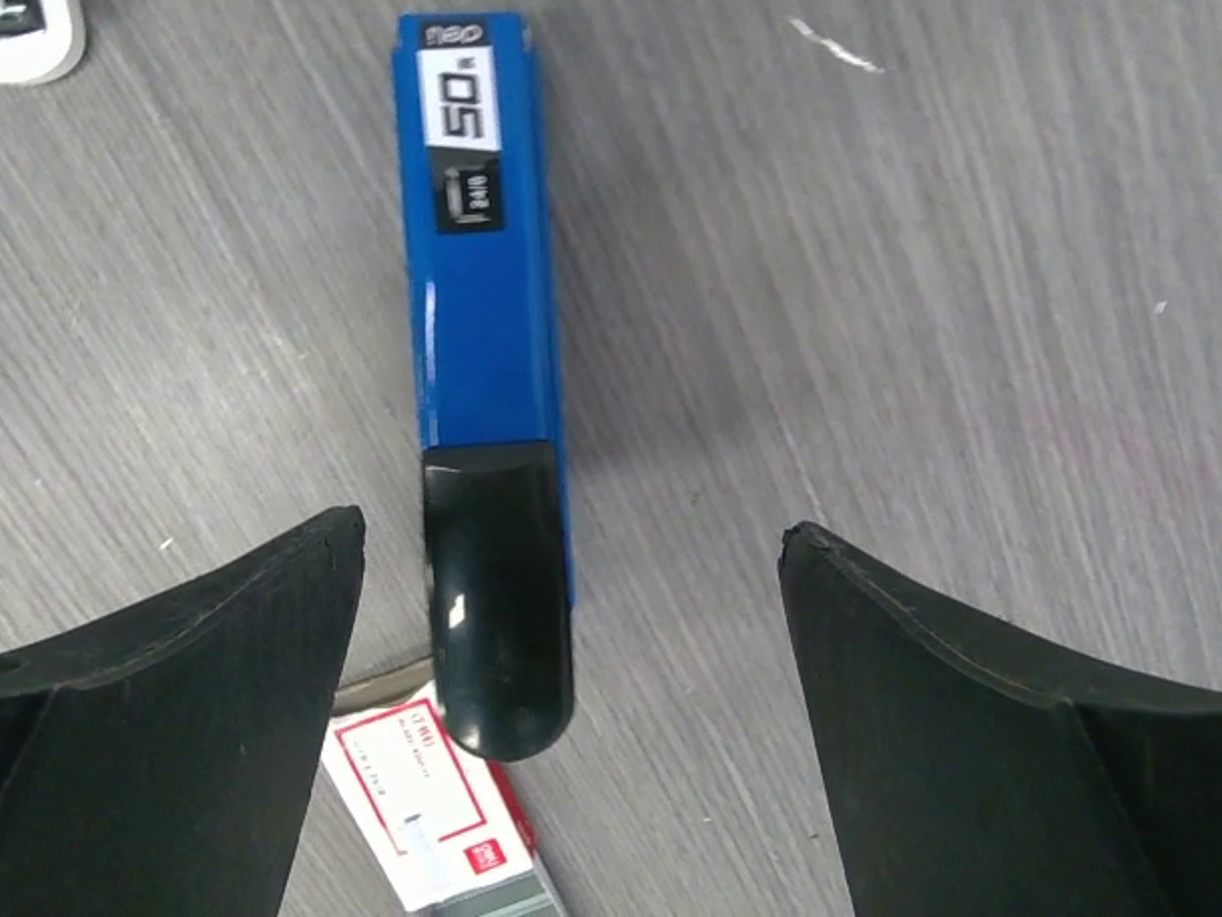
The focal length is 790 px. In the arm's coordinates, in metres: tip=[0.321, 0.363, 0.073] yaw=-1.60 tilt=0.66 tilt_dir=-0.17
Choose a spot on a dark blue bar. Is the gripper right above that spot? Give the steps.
Dark blue bar: pixel (484, 318)
Going straight down, the gripper lands at: (568, 529)
Offset right in the image: about -0.015 m
Offset up in the image: about 0.040 m
Image right, in the arm's axes = (cos(yaw), sin(yaw)) = (cos(-1.60), sin(-1.60)) = (-0.029, -1.000)
Image up, in the arm's axes = (-sin(yaw), cos(yaw)) = (1.000, -0.029)
Move = offset right * image right + offset up * image up = -0.015 * (-0.029, -1.000) + 0.040 * (1.000, -0.029) = (0.040, 0.014) m
New position = tip + move = (0.321, 0.363) + (0.040, 0.014) = (0.361, 0.377) m
Length of the move = sqrt(0.040^2 + 0.014^2) = 0.042 m
Lined up (within 0.02 m)? 0.042 >= 0.02, so no
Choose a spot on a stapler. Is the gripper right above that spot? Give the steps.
Stapler: pixel (7, 15)
Going straight down, the gripper lands at: (568, 529)
Offset right in the image: about -0.110 m
Offset up in the image: about 0.098 m
Image right, in the arm's axes = (cos(yaw), sin(yaw)) = (cos(-1.60), sin(-1.60)) = (-0.029, -1.000)
Image up, in the arm's axes = (-sin(yaw), cos(yaw)) = (1.000, -0.029)
Move = offset right * image right + offset up * image up = -0.110 * (-0.029, -1.000) + 0.098 * (1.000, -0.029) = (0.101, 0.107) m
New position = tip + move = (0.321, 0.363) + (0.101, 0.107) = (0.422, 0.470) m
Length of the move = sqrt(0.101^2 + 0.107^2) = 0.147 m
Lined up (within 0.02 m)? 0.147 >= 0.02, so no
